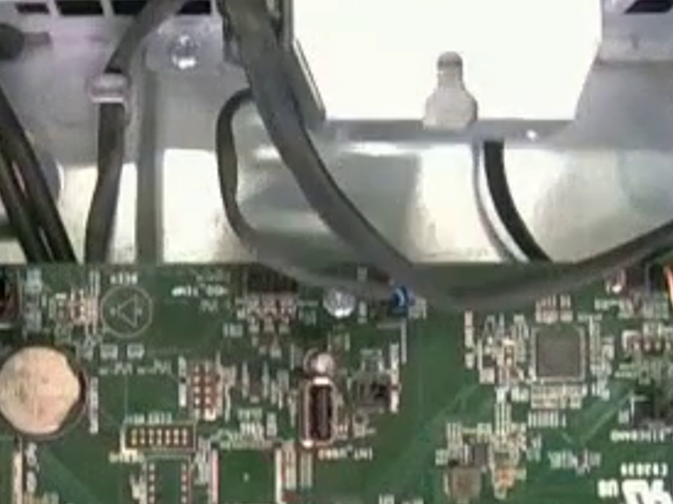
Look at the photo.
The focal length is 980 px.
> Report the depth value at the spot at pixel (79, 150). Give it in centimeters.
About 25.0cm
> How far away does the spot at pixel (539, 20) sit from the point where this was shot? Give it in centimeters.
About 16.1cm
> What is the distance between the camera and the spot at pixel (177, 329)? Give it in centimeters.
About 22.8cm
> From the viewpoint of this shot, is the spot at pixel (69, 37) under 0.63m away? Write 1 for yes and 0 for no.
1
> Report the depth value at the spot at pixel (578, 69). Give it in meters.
About 0.161m
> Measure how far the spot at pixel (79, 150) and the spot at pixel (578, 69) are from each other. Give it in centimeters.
About 13.6cm
